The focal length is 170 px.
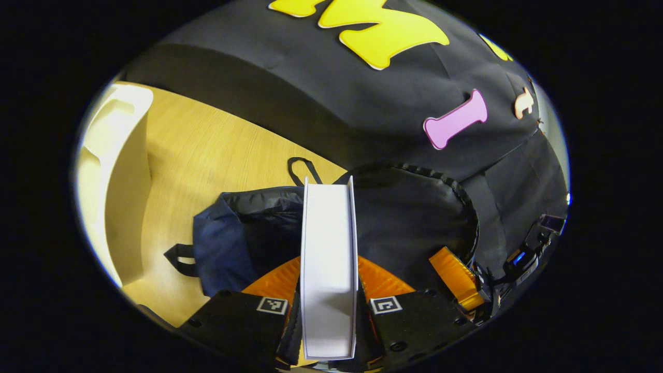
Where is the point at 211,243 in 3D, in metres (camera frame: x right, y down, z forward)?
(-0.177, 0.089, 0.189)

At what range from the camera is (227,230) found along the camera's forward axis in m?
0.217

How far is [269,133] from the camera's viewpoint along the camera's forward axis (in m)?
0.431

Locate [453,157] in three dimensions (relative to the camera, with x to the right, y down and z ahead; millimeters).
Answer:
(445, -138, 470)

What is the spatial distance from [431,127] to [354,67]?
31.6 cm

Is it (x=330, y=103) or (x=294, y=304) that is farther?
(x=330, y=103)

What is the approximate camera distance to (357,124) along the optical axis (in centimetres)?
44.0

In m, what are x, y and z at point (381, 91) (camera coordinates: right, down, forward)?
(0.129, -0.285, 0.338)

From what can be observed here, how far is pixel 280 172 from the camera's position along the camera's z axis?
1.334 ft

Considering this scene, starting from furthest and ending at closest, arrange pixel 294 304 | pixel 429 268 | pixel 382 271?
pixel 429 268
pixel 382 271
pixel 294 304

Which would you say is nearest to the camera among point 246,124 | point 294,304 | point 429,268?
point 294,304

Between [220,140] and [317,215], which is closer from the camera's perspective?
[317,215]

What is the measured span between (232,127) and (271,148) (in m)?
0.129

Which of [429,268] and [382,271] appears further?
[429,268]

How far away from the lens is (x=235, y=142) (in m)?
0.337

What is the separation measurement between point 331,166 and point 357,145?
0.426 ft

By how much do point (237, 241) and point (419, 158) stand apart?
581 mm

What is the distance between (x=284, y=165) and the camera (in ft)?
1.403

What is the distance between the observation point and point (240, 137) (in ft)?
1.160

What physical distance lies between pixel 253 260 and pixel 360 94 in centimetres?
46.4

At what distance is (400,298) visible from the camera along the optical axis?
0.205ft

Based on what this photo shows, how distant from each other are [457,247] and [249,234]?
0.308m

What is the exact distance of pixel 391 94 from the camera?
34.4 cm
